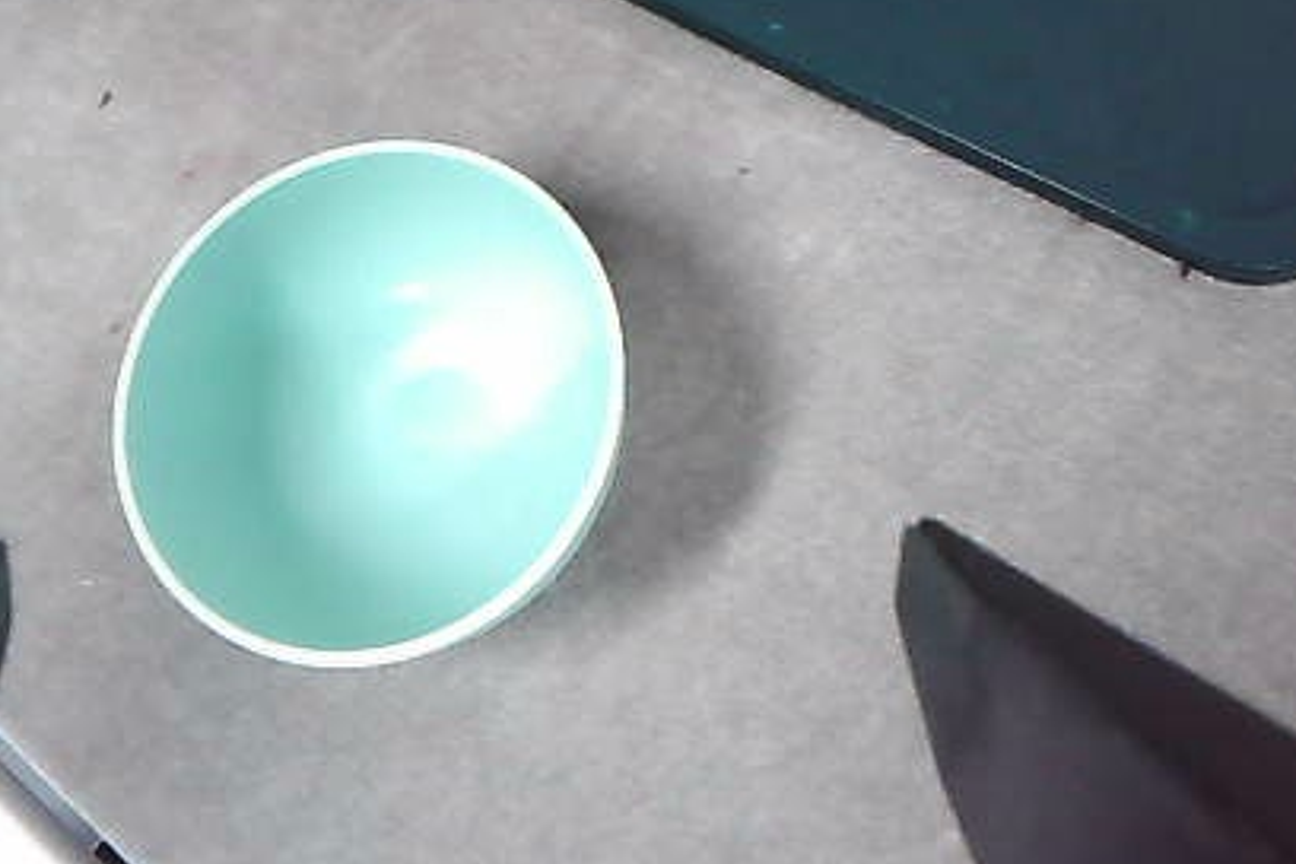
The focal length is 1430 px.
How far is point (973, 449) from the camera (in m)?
0.325
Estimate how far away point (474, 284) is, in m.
0.371
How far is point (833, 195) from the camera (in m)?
0.359
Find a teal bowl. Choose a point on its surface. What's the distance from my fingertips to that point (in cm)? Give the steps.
Where the fingertips would meet: pixel (465, 571), depth ≈ 12.3 cm
Teal bowl: pixel (370, 414), depth ≈ 37.3 cm
Forward = object depth − fingertip depth = 37.3 − 12.3 = 25.0 cm
Right of the fingertips ≈ -2.3 cm
Down from the fingertips ≈ 1.9 cm
Distance = √(forward² + right² + down²) = √(25.0² + (-2.3)² + 1.9²) = 25.2 cm
